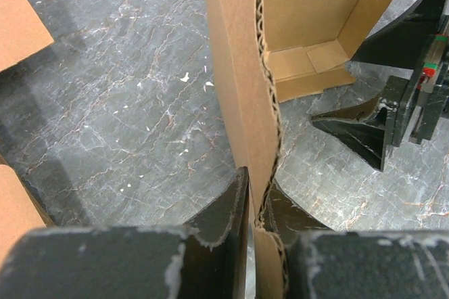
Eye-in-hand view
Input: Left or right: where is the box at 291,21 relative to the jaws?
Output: right
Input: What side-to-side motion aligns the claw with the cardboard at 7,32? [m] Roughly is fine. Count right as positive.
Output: -0.20
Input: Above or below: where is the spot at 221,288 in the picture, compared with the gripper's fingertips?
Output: below
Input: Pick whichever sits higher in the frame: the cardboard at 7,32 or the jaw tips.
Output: the cardboard at 7,32
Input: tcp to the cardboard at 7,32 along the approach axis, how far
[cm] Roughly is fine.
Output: 14
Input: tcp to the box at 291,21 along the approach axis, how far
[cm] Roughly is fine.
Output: 17
